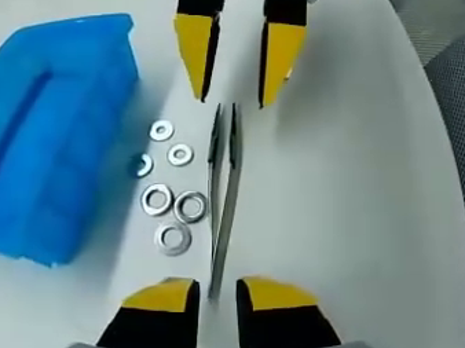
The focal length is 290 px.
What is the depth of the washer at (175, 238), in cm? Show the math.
Real size ≈ 1.9 cm
Opposite edges: (154, 238), (190, 238)
Size in pixels = 190 - 154 = 36 px
Distance from the camera = focal length * real size / size in pixels = 290 * 1.9 / 36 = 15.3 cm
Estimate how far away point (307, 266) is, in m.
0.136
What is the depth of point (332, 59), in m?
0.220
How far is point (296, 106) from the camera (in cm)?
19.4
